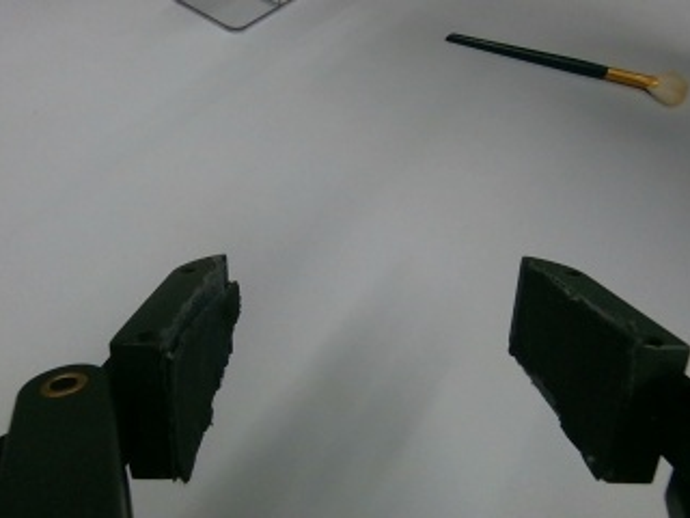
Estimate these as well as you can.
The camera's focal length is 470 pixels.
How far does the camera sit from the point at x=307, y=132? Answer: 0.254 metres
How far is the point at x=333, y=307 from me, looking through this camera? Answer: 0.200 metres
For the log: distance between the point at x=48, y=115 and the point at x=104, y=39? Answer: 0.068 metres
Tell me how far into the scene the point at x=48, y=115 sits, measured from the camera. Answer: 0.236 metres
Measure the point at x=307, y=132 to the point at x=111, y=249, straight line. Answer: 0.117 metres
